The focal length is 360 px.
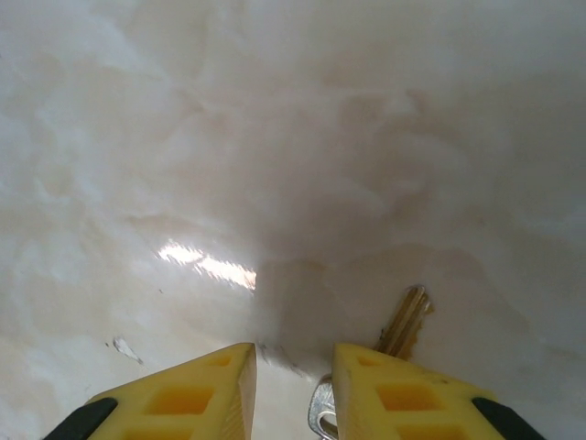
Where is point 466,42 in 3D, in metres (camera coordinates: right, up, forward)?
(0.033, 0.035, 0.069)

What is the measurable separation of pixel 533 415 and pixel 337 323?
5.0 cm

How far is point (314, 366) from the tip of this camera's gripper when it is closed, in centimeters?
0.7

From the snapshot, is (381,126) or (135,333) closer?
(381,126)

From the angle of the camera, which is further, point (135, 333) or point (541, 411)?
point (135, 333)

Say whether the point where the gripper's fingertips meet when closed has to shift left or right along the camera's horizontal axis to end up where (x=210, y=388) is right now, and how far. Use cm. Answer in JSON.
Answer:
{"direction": "left", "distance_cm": 1.7}

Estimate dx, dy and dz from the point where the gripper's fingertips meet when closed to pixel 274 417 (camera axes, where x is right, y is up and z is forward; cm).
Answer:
(-0.6, -2.2, 1.3)

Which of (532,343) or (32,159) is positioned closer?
(532,343)

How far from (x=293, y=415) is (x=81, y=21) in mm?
120

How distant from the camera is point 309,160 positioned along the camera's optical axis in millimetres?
83

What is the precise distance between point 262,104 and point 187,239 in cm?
4.2

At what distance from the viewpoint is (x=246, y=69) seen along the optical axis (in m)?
0.08

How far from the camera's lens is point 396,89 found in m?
0.07

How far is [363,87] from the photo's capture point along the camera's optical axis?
76 mm

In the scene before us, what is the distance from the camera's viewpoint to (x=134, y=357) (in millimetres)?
116

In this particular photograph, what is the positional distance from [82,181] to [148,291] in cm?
3.7

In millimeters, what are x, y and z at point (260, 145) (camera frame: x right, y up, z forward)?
(-8, 19, 85)

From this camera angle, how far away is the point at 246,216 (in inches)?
3.60

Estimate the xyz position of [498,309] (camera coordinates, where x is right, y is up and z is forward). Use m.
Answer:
(0.046, -0.019, 0.080)

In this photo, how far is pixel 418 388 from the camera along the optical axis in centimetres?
7.0

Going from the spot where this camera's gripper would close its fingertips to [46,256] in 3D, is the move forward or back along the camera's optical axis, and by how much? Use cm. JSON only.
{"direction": "forward", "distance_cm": 2.2}

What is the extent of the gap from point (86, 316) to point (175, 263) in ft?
0.14

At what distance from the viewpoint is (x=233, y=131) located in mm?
87

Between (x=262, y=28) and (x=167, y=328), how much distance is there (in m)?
0.09

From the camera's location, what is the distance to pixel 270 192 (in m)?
0.09
